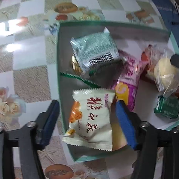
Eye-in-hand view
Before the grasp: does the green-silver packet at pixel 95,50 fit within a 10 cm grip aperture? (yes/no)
yes
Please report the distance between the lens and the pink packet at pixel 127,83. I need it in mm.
163 mm
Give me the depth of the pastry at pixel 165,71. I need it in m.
0.153 m
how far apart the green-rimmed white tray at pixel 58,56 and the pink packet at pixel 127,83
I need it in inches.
4.4 in
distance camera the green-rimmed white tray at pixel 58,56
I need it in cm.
17.5 cm
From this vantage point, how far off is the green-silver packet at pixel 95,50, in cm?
15.6 cm
